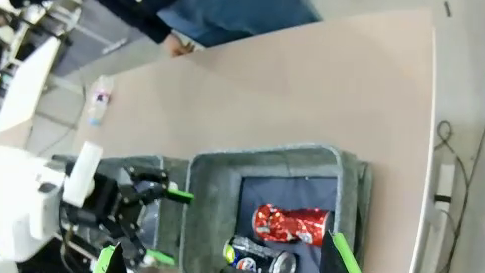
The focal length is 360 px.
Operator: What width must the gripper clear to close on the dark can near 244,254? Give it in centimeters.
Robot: 4.4
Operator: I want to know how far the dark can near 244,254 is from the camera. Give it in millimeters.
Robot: 570
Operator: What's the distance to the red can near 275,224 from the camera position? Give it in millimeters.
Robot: 533
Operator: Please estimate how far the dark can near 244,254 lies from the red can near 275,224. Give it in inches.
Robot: 3.1
